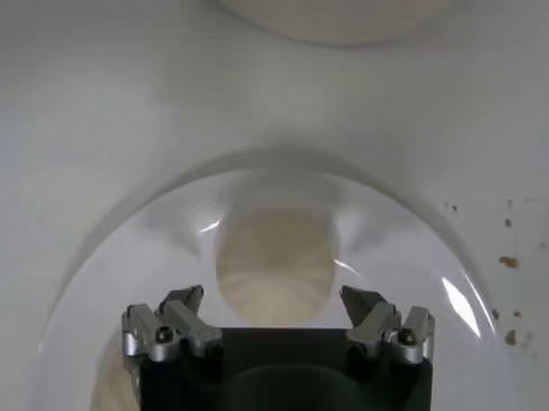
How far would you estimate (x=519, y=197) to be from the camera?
29.6cm

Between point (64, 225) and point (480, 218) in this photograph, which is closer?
point (64, 225)

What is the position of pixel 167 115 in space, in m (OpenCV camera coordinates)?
(-0.083, -0.069, 0.278)

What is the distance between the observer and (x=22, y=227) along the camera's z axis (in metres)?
0.26

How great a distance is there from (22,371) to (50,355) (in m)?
0.04

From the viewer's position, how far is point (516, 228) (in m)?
0.29

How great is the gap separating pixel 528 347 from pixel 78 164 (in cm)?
36.6

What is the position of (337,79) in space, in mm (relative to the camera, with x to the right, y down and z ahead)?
(49, -99, 292)

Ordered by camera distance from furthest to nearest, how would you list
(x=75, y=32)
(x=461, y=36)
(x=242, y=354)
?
(x=461, y=36) > (x=75, y=32) > (x=242, y=354)

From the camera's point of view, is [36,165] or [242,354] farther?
[36,165]

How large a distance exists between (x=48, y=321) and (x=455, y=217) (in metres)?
0.31

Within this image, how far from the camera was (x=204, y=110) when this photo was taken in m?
0.28

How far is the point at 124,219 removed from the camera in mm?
266

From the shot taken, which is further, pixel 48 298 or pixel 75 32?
pixel 75 32

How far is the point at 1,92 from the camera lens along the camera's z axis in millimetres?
269

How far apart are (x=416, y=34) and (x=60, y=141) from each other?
294 millimetres

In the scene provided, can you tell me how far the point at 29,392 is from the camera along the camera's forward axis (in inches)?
8.99

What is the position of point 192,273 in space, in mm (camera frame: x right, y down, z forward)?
(-59, 48, 259)

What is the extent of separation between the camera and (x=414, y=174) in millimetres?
290

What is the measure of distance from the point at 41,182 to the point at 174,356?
0.20 meters

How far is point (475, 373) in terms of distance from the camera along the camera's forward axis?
0.27m

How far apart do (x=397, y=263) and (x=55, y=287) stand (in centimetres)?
25.0

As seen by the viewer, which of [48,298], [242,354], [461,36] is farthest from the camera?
[461,36]
